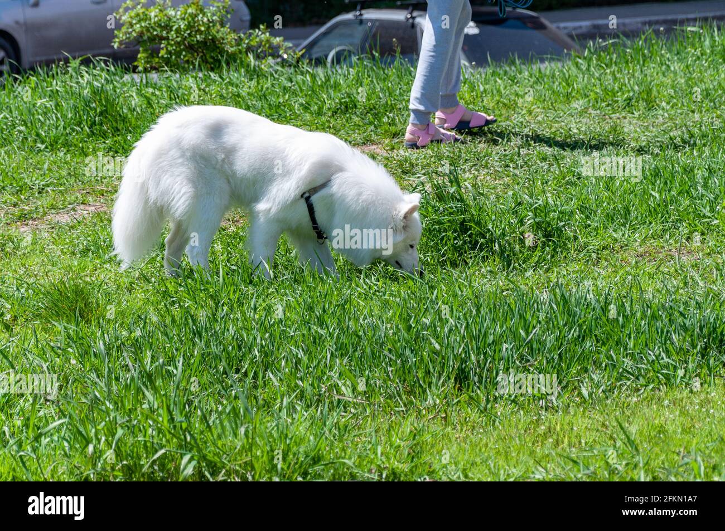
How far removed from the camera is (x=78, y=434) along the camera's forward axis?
18.2ft

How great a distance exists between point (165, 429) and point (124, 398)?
24.4 inches

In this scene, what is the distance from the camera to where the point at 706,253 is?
960 centimetres

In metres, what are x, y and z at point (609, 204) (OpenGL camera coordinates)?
(1.61, 0.40, -10.59)

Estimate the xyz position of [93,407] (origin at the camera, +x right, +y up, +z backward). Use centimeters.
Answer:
(-98, -52, -590)

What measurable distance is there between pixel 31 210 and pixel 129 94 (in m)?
2.95

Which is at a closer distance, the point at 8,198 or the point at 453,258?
the point at 453,258

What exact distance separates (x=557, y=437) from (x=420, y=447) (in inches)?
22.7

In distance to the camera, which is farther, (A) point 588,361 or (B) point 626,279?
(B) point 626,279

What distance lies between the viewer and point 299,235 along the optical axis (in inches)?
375

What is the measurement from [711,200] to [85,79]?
21.8ft

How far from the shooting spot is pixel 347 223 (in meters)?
8.84

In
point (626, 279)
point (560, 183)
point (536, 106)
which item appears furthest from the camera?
point (536, 106)

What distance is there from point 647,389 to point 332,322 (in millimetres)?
1489

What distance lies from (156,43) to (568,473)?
38.4 ft

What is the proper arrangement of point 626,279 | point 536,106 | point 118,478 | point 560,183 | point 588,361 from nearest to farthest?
1. point 118,478
2. point 588,361
3. point 626,279
4. point 560,183
5. point 536,106

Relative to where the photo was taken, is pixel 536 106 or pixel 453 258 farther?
pixel 536 106

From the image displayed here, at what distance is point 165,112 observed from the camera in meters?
14.1

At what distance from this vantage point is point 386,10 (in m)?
18.4

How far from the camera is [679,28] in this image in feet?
63.2

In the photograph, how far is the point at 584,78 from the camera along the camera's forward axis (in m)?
15.6

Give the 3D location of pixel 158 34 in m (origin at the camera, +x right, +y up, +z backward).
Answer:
(-2.03, 2.29, -16.14)

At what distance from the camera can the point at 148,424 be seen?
219 inches
